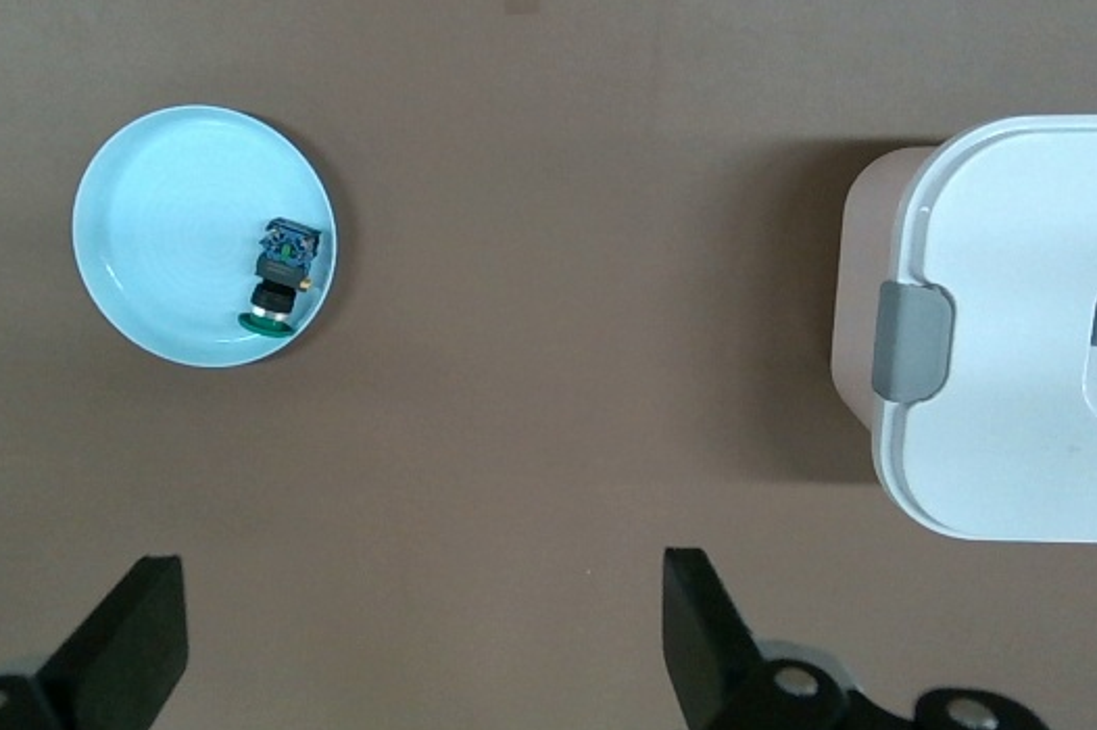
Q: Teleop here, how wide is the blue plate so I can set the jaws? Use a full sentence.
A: The blue plate is approximately 7.3 inches in width.
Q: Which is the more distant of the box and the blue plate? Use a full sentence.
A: Of the box and the blue plate, the camera is farther from the blue plate.
